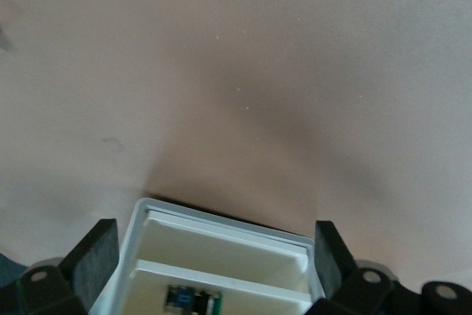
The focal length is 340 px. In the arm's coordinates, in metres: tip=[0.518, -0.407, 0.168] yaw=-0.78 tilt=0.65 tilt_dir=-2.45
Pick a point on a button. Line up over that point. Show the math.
Button: pixel (188, 299)
Going straight down, the gripper lands at: (239, 49)
Gap right in the image ≈ -0.065 m
Gap up in the image ≈ -0.323 m
Image right, in the arm's axes = (cos(yaw), sin(yaw)) = (cos(-0.78), sin(-0.78)) = (0.711, -0.703)
Image up, in the arm's axes = (-sin(yaw), cos(yaw)) = (0.703, 0.711)
Move = gap right × image right + gap up × image up = -0.065 × (0.711, -0.703) + (-0.323) × (0.703, 0.711) = (-0.273, -0.184) m
New position = tip + move = (0.518, -0.407) + (-0.273, -0.184) = (0.245, -0.591) m
Distance to move = √((-0.273)² + (-0.184)²) = 0.329 m
Already lined up (within 0.02 m)? 0.329 ≥ 0.02, so no
